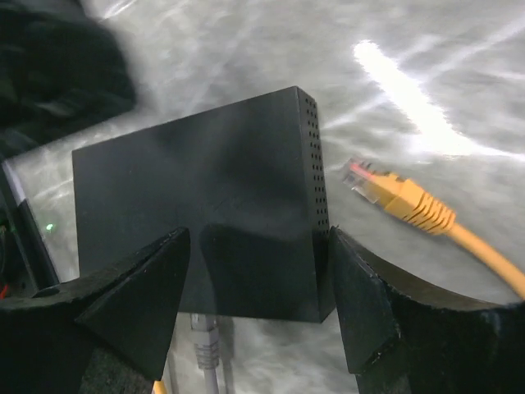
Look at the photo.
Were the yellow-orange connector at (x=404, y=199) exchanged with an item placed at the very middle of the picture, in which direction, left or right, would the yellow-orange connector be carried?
left
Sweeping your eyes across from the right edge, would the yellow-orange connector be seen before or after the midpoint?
before
